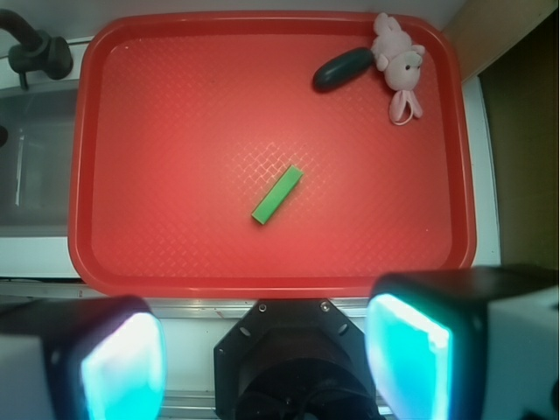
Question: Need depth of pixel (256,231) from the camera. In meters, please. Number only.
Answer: 0.294

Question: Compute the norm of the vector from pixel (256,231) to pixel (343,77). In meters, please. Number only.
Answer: 0.184

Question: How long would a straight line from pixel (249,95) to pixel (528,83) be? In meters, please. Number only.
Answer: 0.282

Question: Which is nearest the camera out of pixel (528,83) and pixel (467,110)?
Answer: pixel (528,83)

